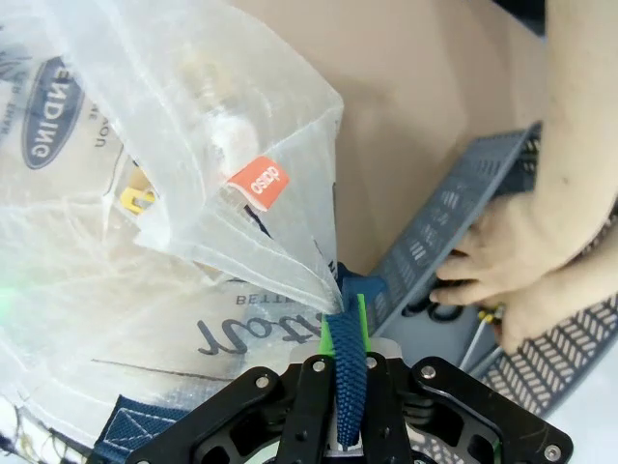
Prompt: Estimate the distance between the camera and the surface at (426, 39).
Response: around 30.3 centimetres

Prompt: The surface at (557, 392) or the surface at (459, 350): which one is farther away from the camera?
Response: the surface at (459, 350)

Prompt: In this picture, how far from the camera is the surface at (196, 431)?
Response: around 7.8 centimetres

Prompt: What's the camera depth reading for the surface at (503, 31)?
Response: around 29.2 centimetres

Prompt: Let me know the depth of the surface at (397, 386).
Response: around 9.4 centimetres

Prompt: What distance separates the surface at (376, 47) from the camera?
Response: around 30.9 centimetres

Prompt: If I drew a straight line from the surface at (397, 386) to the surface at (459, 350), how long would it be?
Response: around 33.7 centimetres

